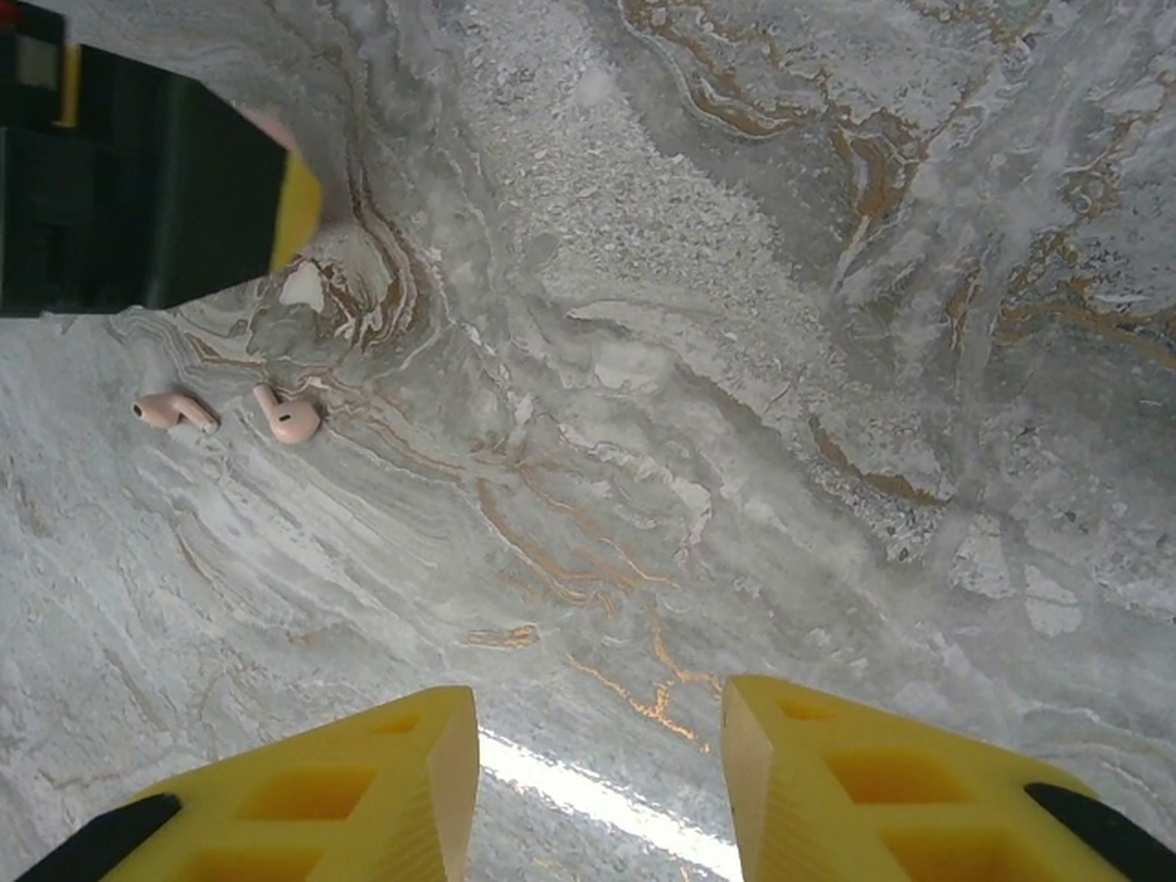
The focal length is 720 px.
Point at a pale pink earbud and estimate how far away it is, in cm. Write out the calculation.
Location: (166, 408)
Edges: (132, 408), (209, 414)
Size in the image = √((209 - 132)² + (414 - 408)²) = 77 px
Physical size ≈ 2.9 cm
Depth = focal length × physical size / size in the image = 720 × 2.9 / 77 = 27.1 cm
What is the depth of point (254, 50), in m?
0.29
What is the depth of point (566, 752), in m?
0.21
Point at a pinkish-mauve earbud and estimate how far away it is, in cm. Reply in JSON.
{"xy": [296, 421], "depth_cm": 24.8}
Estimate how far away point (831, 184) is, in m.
0.20
